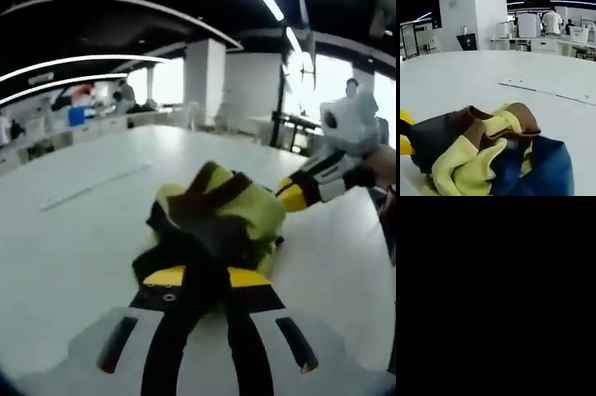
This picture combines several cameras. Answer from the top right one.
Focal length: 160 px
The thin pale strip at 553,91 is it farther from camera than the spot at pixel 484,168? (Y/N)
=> Y
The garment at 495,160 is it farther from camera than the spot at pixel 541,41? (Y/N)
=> N
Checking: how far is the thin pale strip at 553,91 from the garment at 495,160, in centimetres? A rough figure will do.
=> 31 cm
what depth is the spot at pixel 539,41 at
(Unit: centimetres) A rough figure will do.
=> 214 cm
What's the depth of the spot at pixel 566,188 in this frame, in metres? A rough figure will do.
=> 0.10 m
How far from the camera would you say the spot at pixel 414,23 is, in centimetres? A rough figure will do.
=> 554 cm
